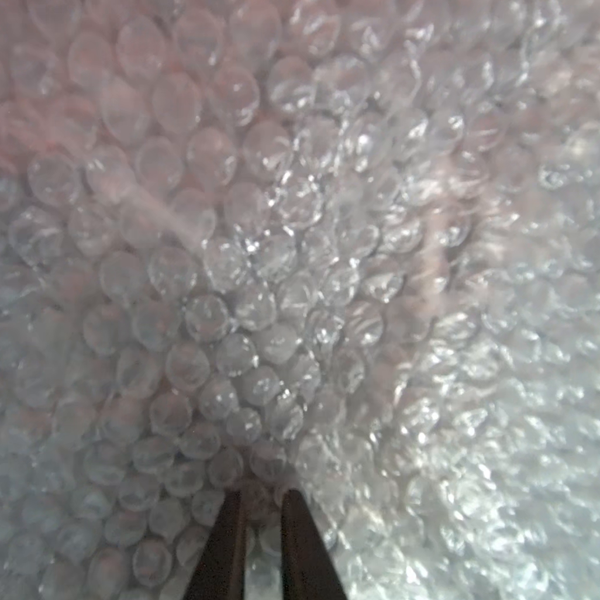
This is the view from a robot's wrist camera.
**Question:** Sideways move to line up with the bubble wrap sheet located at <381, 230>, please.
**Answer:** right: 28 mm

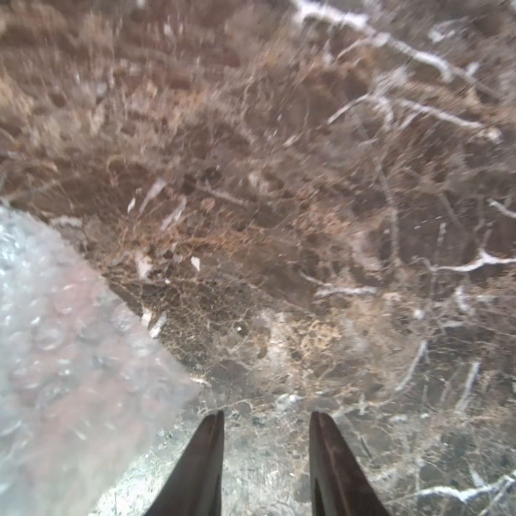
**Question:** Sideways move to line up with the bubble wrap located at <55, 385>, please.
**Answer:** left: 114 mm

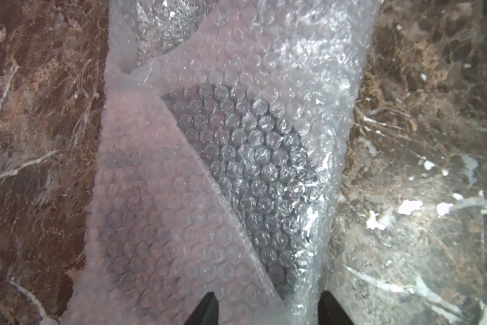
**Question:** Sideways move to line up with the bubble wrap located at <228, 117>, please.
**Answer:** left: 23 mm

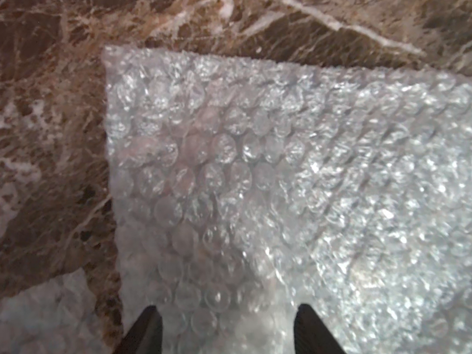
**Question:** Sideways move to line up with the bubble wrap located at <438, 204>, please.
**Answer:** right: 94 mm

